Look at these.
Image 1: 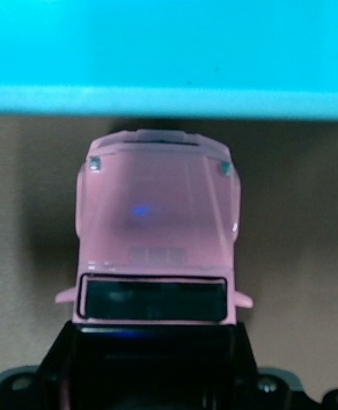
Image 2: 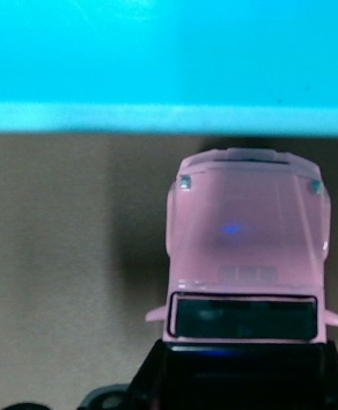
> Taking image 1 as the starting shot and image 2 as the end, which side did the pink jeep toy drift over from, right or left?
left
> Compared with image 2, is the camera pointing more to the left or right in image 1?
right
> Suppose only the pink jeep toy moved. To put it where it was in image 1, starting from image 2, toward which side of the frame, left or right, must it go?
left
